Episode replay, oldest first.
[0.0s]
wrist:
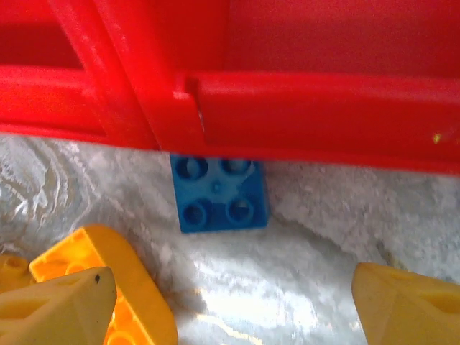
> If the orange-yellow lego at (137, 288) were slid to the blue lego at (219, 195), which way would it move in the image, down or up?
Up
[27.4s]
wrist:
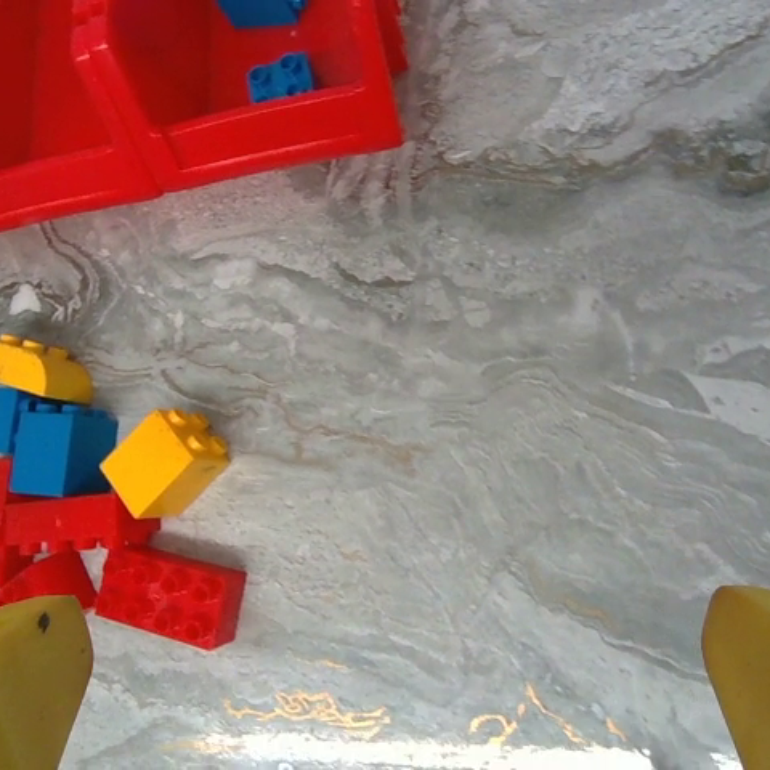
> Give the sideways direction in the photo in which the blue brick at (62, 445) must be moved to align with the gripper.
Right
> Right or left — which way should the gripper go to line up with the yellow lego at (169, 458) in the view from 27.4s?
Left
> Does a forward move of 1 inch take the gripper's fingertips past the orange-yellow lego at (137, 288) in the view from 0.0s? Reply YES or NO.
YES
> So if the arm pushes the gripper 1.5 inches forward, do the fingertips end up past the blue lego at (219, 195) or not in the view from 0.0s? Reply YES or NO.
YES
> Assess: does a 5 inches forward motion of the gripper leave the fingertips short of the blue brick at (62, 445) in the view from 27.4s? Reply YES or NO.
YES
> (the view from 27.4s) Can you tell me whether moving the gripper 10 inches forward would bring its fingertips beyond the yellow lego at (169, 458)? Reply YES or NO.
YES
